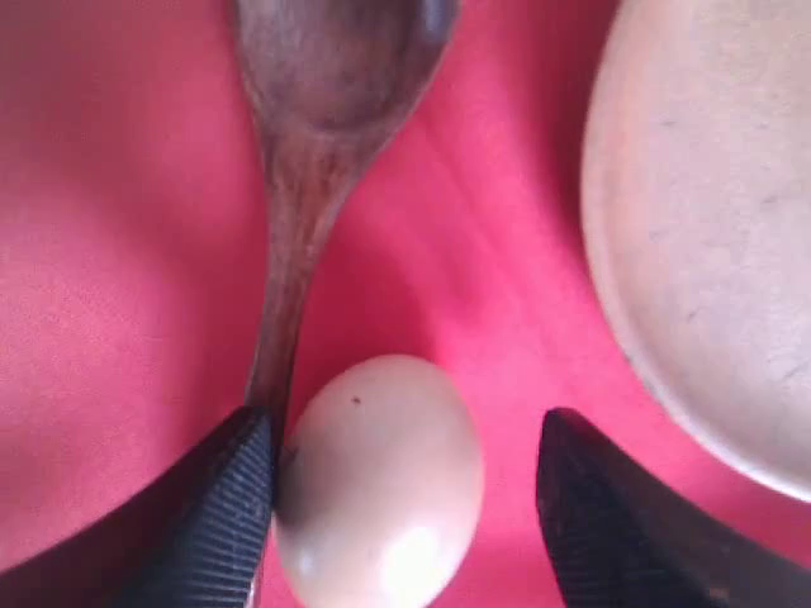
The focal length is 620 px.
What is the fingertip distance to the spoon?
A. 2.5 cm
B. 5.2 cm
C. 10.8 cm
D. 1.2 cm
B. 5.2 cm

What lateral offset do the fingertips have to make up to be aligned with the egg in cm?
0.3 cm left.

